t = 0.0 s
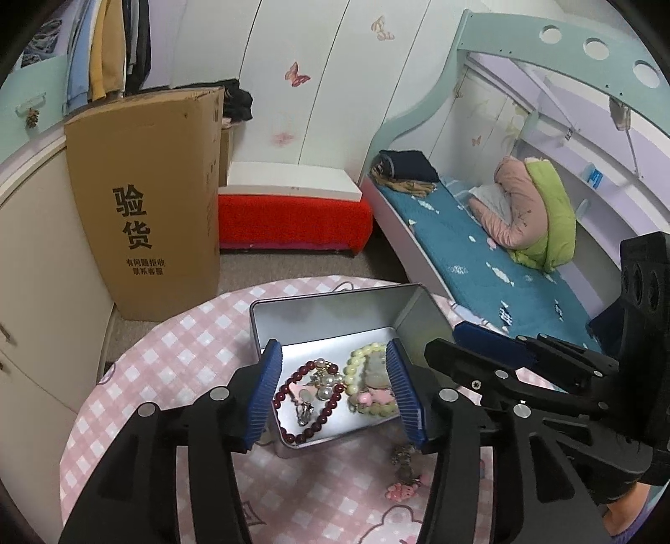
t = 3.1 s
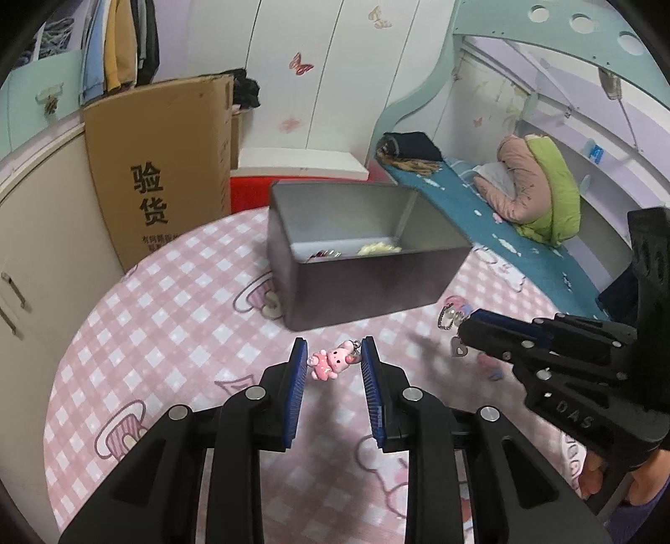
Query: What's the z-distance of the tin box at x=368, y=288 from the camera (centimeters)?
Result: 17.3 cm
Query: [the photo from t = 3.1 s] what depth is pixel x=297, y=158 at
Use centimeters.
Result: 122.9 cm
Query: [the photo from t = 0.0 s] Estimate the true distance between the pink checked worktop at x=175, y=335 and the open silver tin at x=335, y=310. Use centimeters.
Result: 14.5 cm
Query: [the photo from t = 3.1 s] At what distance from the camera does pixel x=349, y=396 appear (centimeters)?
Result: 15.7 cm
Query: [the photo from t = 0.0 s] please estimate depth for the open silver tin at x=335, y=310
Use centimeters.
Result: 20.2 cm
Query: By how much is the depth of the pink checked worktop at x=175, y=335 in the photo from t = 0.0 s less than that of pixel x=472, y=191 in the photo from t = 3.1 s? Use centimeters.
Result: 118.0 cm
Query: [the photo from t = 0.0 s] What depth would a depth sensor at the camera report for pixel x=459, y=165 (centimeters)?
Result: 156.3 cm
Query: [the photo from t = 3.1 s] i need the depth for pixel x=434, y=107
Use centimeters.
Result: 129.0 cm
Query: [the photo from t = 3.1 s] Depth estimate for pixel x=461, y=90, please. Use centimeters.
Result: 119.4 cm
